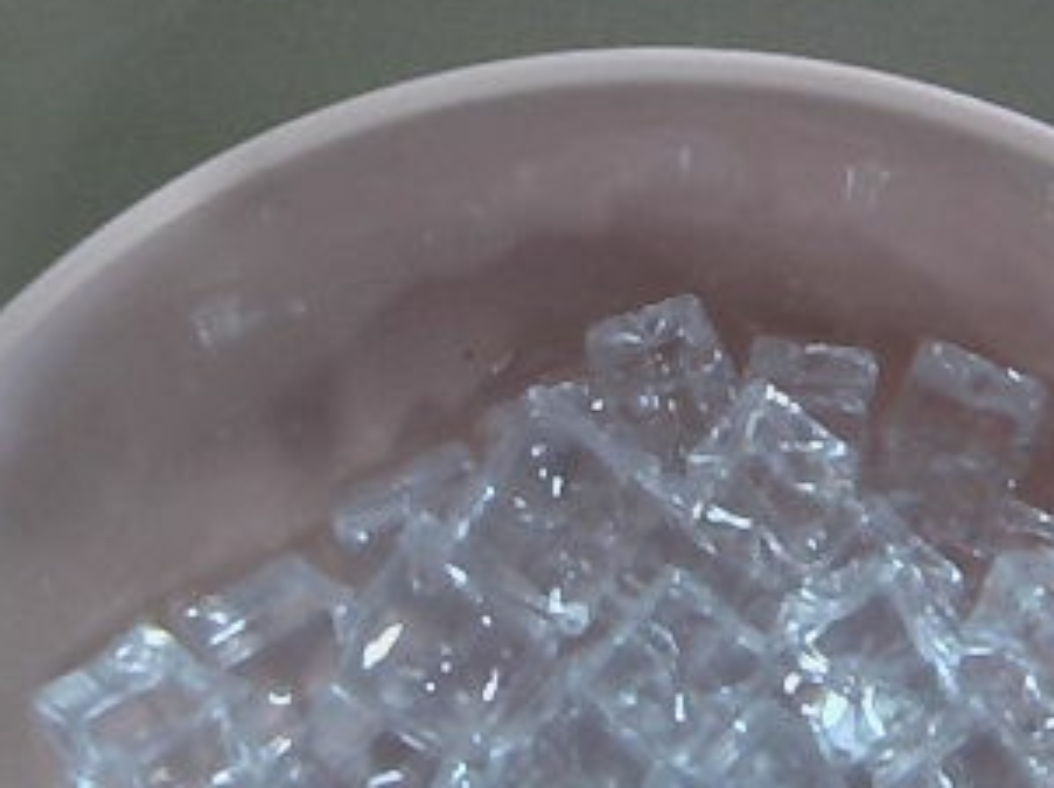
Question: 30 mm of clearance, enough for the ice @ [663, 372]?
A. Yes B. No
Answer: A.

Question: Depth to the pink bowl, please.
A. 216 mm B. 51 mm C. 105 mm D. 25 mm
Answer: A.

